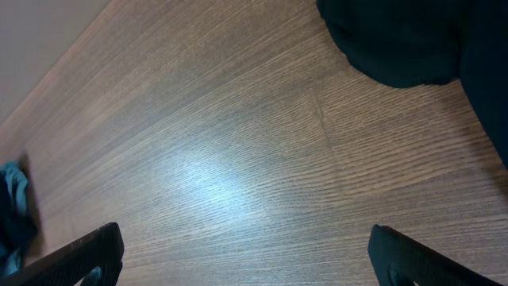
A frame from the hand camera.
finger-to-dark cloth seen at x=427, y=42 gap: 17 cm
